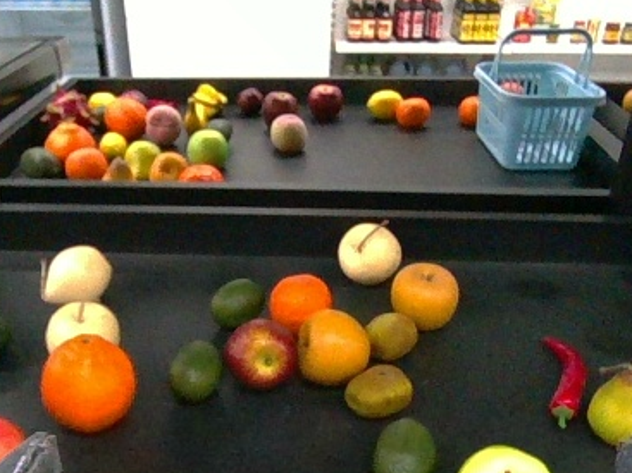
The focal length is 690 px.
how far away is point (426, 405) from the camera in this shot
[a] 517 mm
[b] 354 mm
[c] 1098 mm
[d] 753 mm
d

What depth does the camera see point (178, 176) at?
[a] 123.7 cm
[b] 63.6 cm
a

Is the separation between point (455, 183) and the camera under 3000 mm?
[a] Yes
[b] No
a

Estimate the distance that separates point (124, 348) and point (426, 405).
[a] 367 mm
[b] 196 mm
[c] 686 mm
a

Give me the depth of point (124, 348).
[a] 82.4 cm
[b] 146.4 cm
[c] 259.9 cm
a

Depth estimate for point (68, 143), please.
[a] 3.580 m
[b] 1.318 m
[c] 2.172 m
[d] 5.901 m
b

